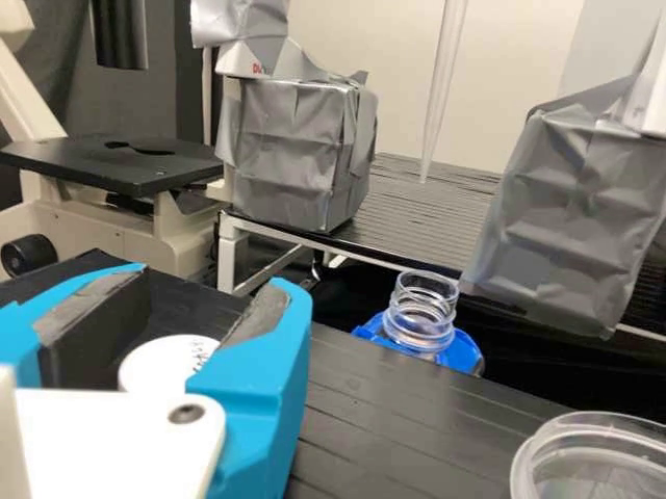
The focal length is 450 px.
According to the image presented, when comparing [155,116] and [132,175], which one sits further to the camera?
[155,116]

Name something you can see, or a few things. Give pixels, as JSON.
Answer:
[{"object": "small round white cap", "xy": [165, 366]}]

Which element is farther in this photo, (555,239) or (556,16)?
(556,16)

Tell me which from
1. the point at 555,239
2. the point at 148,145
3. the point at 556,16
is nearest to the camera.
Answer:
the point at 555,239

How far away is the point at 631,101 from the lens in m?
0.284

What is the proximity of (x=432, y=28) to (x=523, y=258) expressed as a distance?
776 mm

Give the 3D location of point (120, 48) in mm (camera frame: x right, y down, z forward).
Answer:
(-188, -179, 406)

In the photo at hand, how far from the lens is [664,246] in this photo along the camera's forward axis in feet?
0.980

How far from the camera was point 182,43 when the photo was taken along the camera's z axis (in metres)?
1.135

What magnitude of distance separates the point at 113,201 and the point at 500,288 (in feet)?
1.280

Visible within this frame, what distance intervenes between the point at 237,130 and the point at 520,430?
288 millimetres

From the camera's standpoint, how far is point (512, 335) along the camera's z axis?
34.4 cm

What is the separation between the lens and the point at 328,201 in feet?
1.159

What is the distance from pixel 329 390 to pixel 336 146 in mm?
190

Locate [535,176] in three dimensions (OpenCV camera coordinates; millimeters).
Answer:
(120, -44, 272)

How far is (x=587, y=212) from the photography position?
26.7 centimetres

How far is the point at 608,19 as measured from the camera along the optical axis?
0.447 meters

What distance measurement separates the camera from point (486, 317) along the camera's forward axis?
1.151 feet
